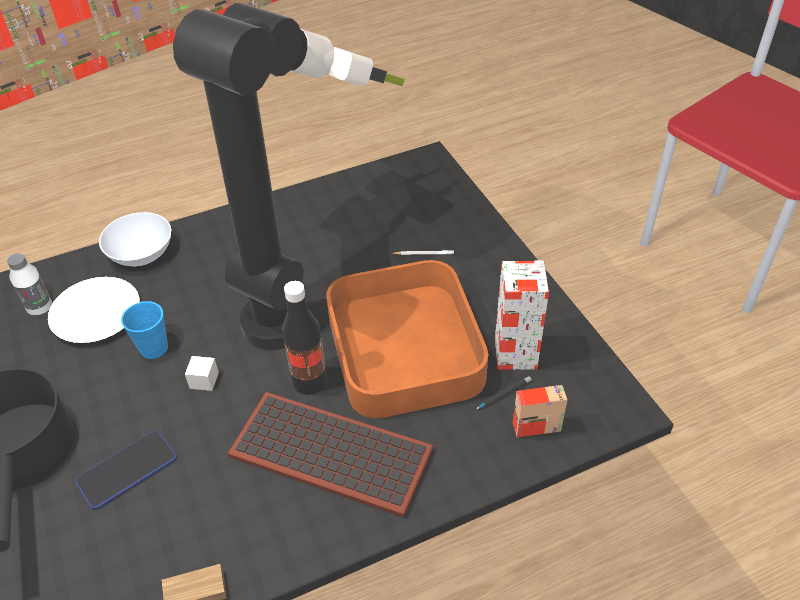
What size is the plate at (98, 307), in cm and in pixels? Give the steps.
True span ≈ 16.1 cm
Endpoints: (49, 324), (137, 295)
Apparent span = sqrt((137 - 49)^2 + (324 - 295)^2) = 93 px
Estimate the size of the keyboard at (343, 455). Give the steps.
True span ≈ 29.9 cm
Endpoints: (247, 422), (419, 481)
Apparent span = sqrt((419 - 247)^2 + (481 - 422)^2) = 182 px
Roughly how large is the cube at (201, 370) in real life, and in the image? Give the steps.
True span ≈ 5.4 cm
Endpoints: (200, 389), (203, 357)
Apparent span = sqrt((203 - 200)^2 + (389 - 357)^2) = 32 px
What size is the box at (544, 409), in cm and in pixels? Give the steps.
True span ≈ 8.1 cm
Endpoints: (514, 414), (565, 407)
Apparent span = sqrt((565 - 514)^2 + (414 - 407)^2) = 51 px
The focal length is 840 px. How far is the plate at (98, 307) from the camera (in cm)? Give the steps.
Depth = focal length * true span / apparent span = 840 * 16.1 / 93 = 145.4 cm
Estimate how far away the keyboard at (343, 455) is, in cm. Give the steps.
Depth = focal length * true span / apparent span = 840 * 29.9 / 182 = 138.0 cm
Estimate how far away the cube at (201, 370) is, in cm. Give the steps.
Depth = focal length * true span / apparent span = 840 * 5.4 / 32 = 141.8 cm
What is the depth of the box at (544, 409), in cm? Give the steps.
Depth = focal length * true span / apparent span = 840 * 8.1 / 51 = 133.4 cm
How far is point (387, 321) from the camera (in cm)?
152.4
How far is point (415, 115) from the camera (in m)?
3.193
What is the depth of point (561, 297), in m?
1.558
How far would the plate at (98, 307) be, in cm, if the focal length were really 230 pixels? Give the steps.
Depth = focal length * true span / apparent span = 230 * 16.1 / 93 = 39.8 cm
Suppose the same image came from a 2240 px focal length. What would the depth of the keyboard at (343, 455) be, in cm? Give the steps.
Depth = focal length * true span / apparent span = 2240 * 29.9 / 182 = 368.0 cm
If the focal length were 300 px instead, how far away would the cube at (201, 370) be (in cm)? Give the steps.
Depth = focal length * true span / apparent span = 300 * 5.4 / 32 = 50.6 cm
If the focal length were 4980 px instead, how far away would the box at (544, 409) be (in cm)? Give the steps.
Depth = focal length * true span / apparent span = 4980 * 8.1 / 51 = 790.9 cm
